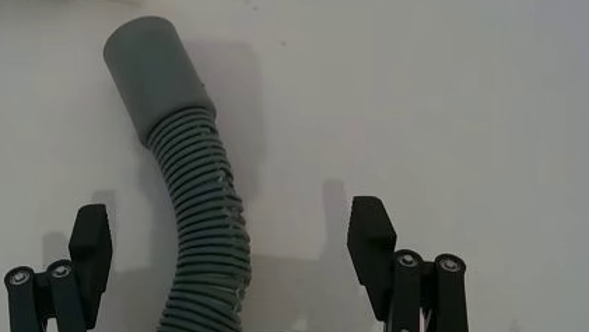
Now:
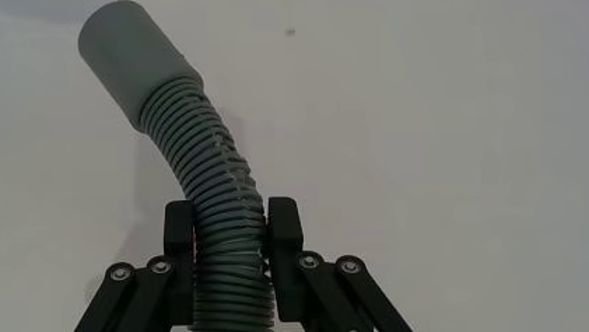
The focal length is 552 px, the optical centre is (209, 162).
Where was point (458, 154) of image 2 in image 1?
[538, 123]
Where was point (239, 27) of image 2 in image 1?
out of view
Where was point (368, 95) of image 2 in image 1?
[436, 50]
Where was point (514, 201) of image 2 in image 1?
out of view
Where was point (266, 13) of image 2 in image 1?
out of view
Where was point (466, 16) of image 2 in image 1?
out of view
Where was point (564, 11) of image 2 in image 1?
out of view
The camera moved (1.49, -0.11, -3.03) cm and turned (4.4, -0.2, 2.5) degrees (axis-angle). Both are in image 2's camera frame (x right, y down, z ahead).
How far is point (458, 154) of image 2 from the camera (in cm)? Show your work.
Same point in image 1: (538, 123)
Lens distortion: small
With the camera's turn undone = (538, 123) rotated by (-4.4, 0.2, -2.5) degrees = (538, 151)
Disparity in x = 538 − 458 = 80 px
Pixels from centre = 538 − 209 = 329 px
Depth = (focal length × move right − pixels from centre × move ahead) / disparity = (552 × 1.49 − 329 × (-3.03)) / 80 = (822.48 − (-996.87)) / 80 = 1819.35 / 80 = 22.7 cm
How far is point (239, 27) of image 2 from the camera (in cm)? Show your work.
Same point in image 1: out of view, so can't triangulate
Depth by eye ≈ 25.1 cm
